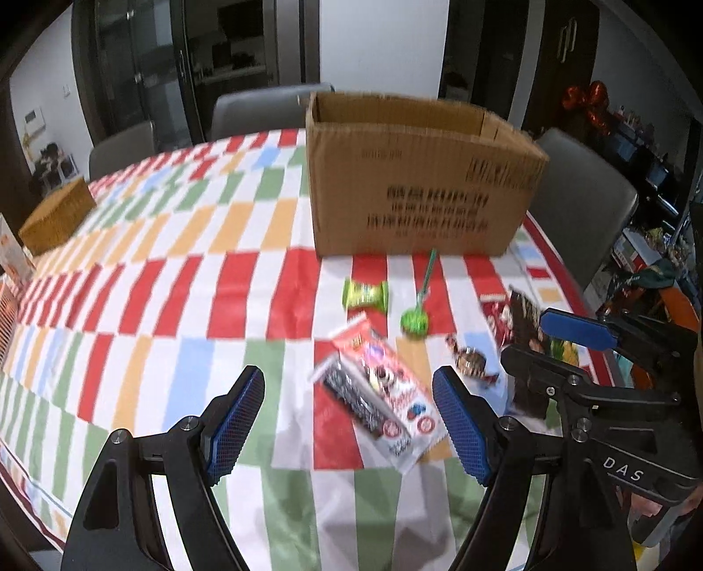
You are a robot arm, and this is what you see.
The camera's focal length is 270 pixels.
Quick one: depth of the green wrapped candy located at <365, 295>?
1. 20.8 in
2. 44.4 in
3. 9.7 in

3

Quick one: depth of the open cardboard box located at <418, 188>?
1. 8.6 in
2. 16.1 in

1

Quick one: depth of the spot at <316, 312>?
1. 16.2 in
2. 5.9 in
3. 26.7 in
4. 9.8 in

4

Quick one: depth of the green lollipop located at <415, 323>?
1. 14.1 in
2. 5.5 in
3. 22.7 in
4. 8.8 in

4

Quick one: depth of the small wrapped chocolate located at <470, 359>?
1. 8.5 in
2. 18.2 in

1

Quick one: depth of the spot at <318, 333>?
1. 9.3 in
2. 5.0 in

1

